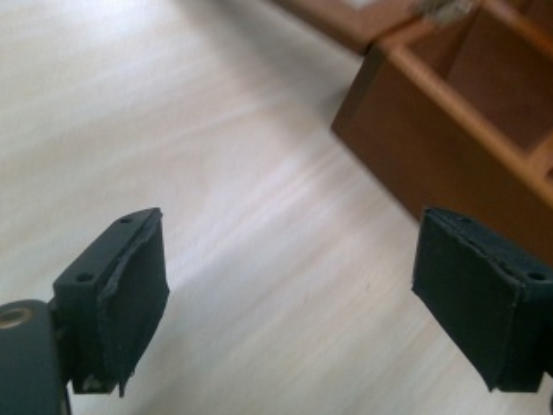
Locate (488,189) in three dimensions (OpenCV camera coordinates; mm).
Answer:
(73, -6, 134)

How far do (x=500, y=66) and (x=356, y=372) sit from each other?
0.149m

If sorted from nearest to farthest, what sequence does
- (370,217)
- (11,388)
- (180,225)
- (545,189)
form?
(11,388)
(545,189)
(180,225)
(370,217)

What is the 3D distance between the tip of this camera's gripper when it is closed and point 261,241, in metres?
0.037

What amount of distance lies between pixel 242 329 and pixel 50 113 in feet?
0.397

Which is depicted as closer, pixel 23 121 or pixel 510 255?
pixel 510 255

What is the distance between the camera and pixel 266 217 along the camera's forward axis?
15.5cm

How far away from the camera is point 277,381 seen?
128 millimetres

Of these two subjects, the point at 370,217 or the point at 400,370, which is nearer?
the point at 400,370

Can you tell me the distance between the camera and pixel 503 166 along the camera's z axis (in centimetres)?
12.6

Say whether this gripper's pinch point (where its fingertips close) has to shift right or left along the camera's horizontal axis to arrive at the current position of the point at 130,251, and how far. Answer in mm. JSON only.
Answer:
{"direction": "left", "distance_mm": 31}

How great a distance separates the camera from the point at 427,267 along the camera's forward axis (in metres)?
0.093

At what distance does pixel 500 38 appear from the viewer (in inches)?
6.73

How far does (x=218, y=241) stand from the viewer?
14.6 centimetres

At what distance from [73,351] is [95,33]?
0.171 meters

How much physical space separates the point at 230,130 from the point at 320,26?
57 mm

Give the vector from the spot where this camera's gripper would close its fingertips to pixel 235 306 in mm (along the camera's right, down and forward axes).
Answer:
(-18, 29, 22)

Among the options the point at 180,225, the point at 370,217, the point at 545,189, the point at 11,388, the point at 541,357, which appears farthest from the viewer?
the point at 370,217

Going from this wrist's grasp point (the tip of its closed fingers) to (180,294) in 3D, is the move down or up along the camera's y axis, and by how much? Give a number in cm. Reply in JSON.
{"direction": "down", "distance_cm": 2.4}

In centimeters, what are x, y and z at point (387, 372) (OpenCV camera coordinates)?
(4.0, 6.0, 13.8)

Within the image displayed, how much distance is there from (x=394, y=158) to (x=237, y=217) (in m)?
0.070

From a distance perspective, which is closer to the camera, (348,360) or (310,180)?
(348,360)

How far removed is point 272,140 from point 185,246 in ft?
0.208

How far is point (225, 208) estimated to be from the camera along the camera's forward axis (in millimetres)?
153

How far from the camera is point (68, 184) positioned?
14.3 cm

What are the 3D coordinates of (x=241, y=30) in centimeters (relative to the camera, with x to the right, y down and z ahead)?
(-1.9, -9.5, 20.0)

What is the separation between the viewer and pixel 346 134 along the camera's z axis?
0.570 ft
